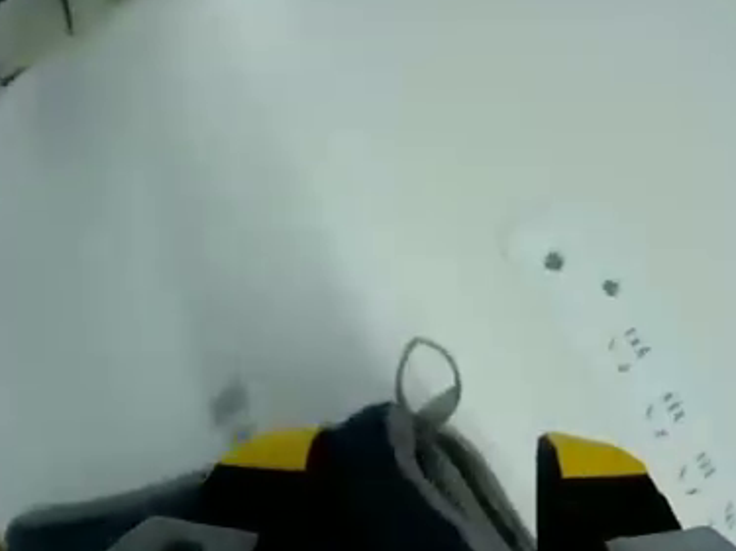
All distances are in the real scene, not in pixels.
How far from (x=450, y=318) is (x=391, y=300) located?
0.030 m

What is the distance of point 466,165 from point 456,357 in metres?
0.108

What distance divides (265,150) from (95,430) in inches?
7.85

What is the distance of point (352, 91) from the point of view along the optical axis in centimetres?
25.2

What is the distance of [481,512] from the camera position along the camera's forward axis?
0.519 ft

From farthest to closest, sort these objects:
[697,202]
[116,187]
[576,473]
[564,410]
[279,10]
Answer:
[279,10] > [116,187] > [697,202] > [564,410] > [576,473]

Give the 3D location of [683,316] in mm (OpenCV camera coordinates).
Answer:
(171, 26, 179)

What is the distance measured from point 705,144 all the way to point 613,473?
0.895 ft

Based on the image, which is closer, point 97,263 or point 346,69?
point 97,263

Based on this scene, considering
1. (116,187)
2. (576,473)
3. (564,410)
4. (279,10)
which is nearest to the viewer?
(576,473)

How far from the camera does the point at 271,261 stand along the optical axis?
0.708 ft

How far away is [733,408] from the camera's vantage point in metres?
0.156

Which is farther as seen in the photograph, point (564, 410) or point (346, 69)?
point (346, 69)

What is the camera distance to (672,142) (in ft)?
0.716

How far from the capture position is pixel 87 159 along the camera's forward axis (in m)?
0.261

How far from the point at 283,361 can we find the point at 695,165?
0.937 feet

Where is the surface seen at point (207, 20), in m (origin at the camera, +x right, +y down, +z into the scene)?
(-0.153, -0.224, 0.304)

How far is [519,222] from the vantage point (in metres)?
0.209

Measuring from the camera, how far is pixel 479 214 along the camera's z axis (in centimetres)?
21.3

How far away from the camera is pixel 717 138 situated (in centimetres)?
21.6

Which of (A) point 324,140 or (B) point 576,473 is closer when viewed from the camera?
(B) point 576,473

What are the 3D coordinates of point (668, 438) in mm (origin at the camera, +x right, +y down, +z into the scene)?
(148, 88, 159)

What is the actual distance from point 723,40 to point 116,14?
666mm
